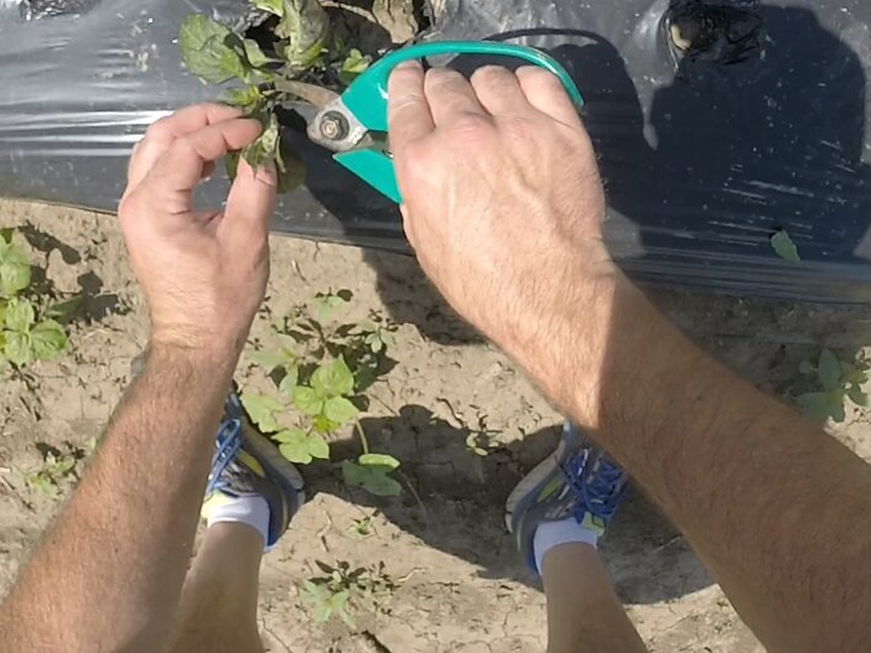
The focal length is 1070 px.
Question: What's the camera's distance to the blue and white sneaker at pixel (252, 471)?
A) 51.8 cm
B) 100.6 cm
Answer: B

Question: What's the camera's distance to the pruning shears?
A) 21.0 cm
B) 38.5 cm
C) 11.5 cm
D) 70.4 cm
Answer: D

Question: Give me the width of the blue and white sneaker at pixel (252, 471), please.
A) 8.4 cm
B) 5.3 cm
Answer: A

